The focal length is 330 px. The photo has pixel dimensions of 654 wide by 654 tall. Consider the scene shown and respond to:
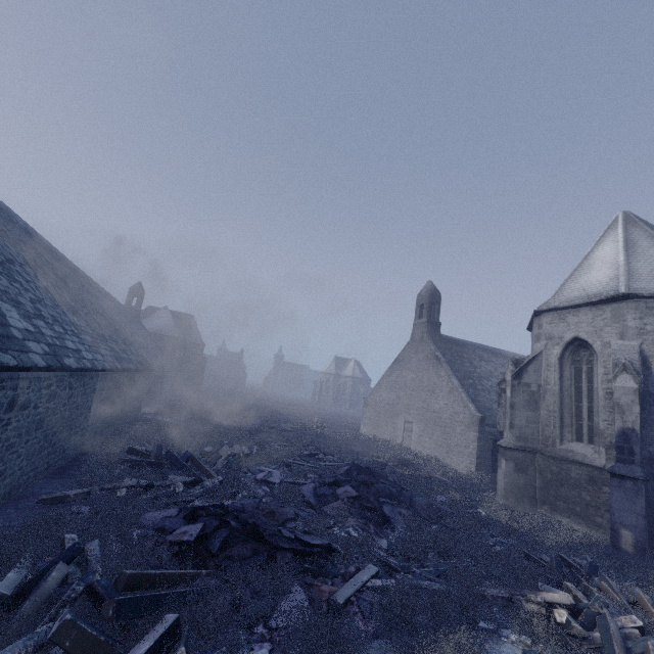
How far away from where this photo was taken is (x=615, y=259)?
465 inches

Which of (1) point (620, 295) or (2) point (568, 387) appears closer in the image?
(1) point (620, 295)

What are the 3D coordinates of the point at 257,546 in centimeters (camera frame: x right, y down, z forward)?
(-119, 373, 557)

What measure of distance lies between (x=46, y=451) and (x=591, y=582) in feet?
40.6

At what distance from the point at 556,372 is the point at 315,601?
437 inches

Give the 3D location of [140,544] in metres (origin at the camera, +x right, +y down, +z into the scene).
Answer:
(-3.01, 3.51, 5.29)

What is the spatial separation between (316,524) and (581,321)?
1092cm

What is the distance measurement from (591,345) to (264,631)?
12.2 meters

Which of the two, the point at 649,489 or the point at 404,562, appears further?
the point at 649,489

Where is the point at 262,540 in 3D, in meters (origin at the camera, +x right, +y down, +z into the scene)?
(-1.12, 3.69, 5.66)

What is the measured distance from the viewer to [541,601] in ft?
17.0

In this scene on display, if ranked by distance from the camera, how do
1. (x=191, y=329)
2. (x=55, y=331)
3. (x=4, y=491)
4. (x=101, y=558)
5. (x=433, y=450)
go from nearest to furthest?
(x=101, y=558) → (x=4, y=491) → (x=55, y=331) → (x=433, y=450) → (x=191, y=329)

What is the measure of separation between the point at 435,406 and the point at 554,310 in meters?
11.3

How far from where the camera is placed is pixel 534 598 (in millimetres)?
5285

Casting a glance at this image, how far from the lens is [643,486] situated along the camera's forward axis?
830 cm

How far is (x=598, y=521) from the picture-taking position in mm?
9766

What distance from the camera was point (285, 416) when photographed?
35000 millimetres

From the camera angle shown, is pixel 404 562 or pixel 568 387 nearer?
pixel 404 562

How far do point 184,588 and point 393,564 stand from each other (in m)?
3.84

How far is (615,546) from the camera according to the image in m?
8.36

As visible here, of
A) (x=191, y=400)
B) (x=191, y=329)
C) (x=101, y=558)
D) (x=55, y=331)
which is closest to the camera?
(x=101, y=558)

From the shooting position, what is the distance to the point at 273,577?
17.0ft

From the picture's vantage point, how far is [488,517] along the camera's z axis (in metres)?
10.2
